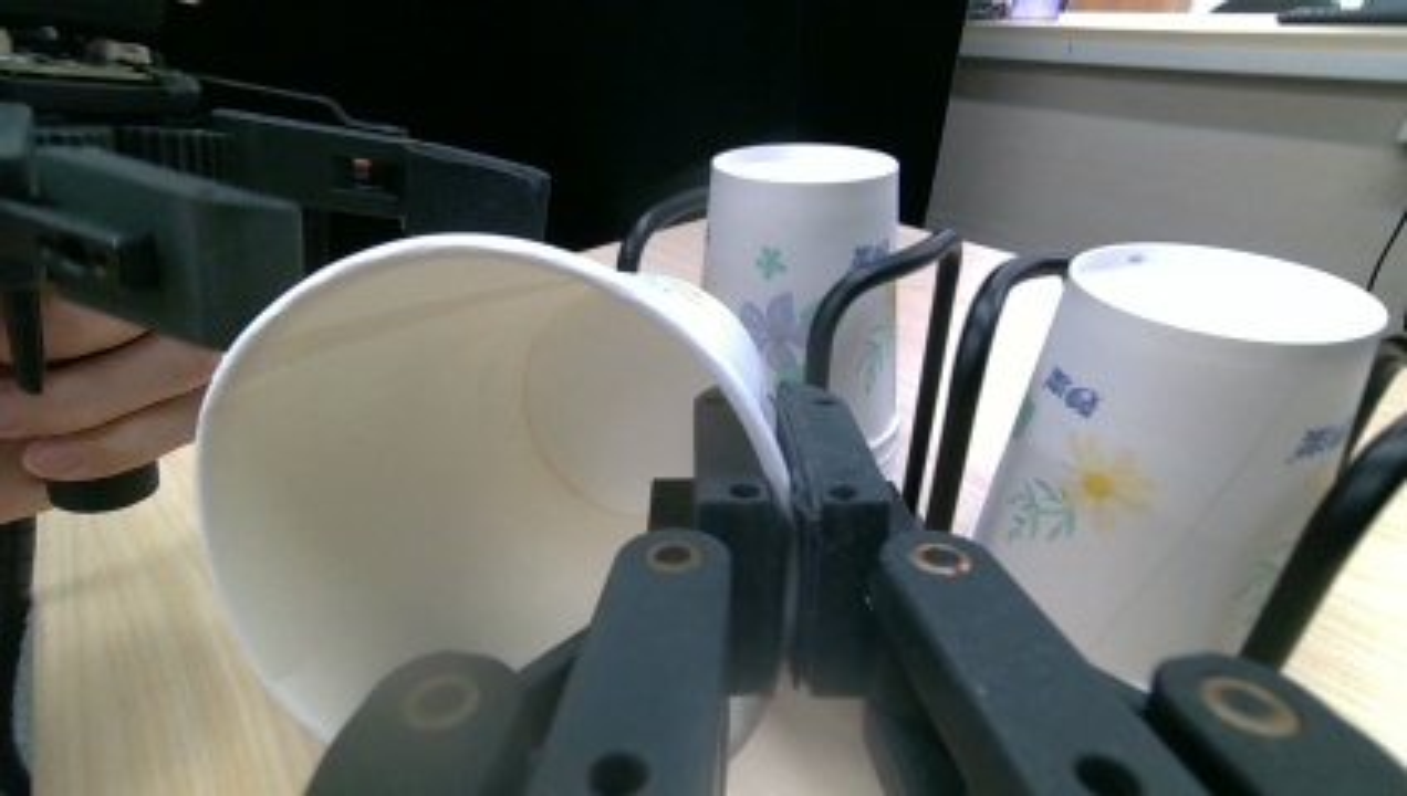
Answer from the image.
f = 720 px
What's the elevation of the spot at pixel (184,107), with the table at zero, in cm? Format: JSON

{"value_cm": 17.0}

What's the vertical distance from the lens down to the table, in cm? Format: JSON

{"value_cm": 19.4}

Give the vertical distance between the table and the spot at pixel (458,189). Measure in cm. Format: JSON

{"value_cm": 15.0}

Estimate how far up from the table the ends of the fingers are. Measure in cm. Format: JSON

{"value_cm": 13.1}

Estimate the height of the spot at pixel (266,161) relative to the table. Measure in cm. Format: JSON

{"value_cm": 15.8}

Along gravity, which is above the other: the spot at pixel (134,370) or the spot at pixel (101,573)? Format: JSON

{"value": "spot at pixel (134,370)"}

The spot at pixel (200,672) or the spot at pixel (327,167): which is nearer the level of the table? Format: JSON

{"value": "spot at pixel (200,672)"}

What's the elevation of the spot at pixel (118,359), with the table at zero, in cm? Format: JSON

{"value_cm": 12.2}

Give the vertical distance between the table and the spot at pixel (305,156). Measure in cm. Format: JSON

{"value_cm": 15.8}

